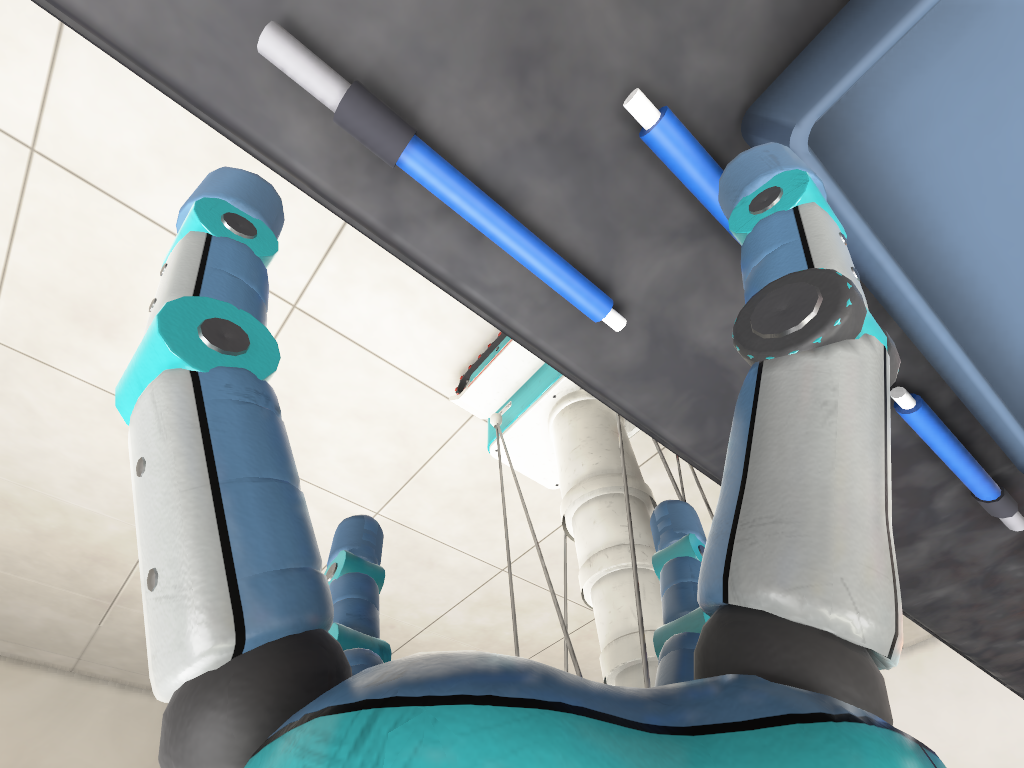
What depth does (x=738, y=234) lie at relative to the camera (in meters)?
0.080

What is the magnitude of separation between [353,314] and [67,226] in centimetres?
61.8

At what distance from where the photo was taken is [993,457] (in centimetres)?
35.5

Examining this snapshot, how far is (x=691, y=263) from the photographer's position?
10.16 inches

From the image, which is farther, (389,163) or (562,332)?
(562,332)

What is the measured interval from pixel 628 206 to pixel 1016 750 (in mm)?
3001

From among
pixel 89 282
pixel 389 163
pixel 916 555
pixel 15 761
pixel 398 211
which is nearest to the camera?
pixel 389 163

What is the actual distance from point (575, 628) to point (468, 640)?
48.5 centimetres

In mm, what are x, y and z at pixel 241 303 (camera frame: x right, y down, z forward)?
(-38, -11, 66)

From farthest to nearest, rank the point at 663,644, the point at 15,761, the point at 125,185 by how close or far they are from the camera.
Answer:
the point at 15,761 > the point at 125,185 > the point at 663,644

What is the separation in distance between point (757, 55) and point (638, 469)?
2.458 feet

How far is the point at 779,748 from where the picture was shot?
3.2 cm

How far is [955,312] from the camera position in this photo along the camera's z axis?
0.272 m

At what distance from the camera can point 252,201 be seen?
0.276 feet

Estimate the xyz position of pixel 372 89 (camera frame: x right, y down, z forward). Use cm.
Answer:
(-6.2, -13.0, 20.7)

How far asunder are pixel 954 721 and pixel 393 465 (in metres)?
2.680

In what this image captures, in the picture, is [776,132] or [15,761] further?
[15,761]

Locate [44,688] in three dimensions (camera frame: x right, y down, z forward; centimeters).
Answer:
(-206.3, 134.4, 205.9)

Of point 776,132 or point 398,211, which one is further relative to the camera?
point 398,211

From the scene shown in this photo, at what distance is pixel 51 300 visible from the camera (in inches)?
43.94

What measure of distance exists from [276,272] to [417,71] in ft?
3.400

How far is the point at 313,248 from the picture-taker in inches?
41.98

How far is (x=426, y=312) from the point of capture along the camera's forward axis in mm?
1168
